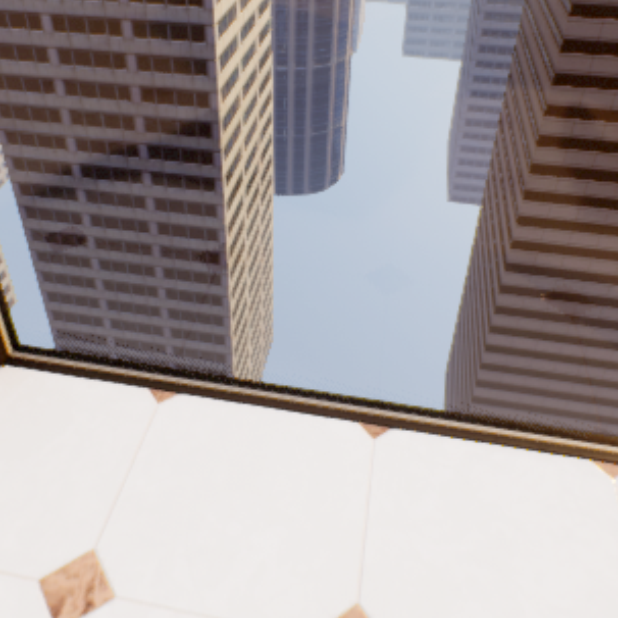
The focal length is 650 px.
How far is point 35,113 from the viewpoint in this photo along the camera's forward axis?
6879 centimetres

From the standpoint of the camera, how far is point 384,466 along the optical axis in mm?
2181

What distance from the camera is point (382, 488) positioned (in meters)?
2.12

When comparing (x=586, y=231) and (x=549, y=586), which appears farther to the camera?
(x=586, y=231)

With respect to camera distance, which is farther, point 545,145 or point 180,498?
point 545,145

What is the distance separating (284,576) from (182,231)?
76.9 m

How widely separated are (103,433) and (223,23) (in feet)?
219

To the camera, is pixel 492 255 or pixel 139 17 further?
pixel 492 255

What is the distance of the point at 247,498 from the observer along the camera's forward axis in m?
2.08

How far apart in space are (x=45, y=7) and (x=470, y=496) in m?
71.0

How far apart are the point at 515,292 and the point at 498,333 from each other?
6.24 metres

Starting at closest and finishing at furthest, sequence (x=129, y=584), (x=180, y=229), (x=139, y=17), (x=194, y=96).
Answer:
(x=129, y=584) → (x=139, y=17) → (x=194, y=96) → (x=180, y=229)

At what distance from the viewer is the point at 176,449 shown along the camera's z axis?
86.4 inches

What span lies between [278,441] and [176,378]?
0.45 m

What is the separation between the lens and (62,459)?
2.15 meters

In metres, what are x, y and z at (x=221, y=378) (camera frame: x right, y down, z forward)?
(-0.32, 0.23, 2.41)

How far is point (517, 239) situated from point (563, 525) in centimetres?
6921

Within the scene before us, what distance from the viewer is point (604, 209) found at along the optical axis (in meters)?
63.7

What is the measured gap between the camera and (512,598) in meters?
1.90

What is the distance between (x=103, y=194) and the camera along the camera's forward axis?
74833 millimetres

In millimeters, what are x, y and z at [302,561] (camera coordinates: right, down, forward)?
(-22, 690, 1944)

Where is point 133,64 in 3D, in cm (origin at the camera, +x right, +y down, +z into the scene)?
(-1793, -2513, 6309)

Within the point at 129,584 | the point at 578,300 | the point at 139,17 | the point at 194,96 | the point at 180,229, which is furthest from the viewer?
the point at 180,229
